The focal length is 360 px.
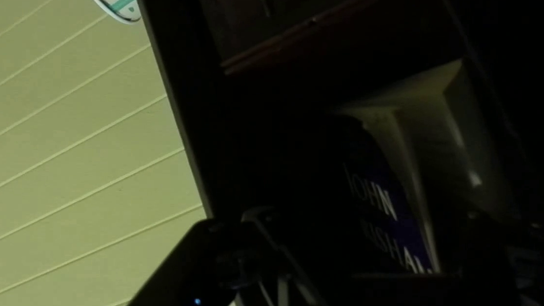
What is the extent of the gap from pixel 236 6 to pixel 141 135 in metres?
0.389

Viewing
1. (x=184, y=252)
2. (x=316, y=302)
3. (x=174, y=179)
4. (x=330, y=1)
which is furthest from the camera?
(x=174, y=179)

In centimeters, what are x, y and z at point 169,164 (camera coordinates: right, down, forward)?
(-13.8, 1.5, 49.1)

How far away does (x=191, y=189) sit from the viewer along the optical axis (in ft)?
1.562

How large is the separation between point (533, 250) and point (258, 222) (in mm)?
88

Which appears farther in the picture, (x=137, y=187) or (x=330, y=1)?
(x=137, y=187)

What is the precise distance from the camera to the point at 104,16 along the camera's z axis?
0.557 meters

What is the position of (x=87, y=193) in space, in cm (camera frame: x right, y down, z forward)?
(-26.7, 5.8, 53.3)

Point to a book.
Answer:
[400, 221]

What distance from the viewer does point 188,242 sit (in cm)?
10.9

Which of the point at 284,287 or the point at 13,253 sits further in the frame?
the point at 13,253

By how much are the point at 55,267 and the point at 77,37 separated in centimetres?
34.8

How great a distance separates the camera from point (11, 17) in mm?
626

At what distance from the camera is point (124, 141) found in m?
0.520

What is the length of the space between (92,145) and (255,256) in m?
0.495

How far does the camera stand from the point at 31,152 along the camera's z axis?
579 millimetres

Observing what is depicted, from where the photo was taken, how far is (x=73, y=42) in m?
0.573

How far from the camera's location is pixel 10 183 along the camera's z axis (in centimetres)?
58.8
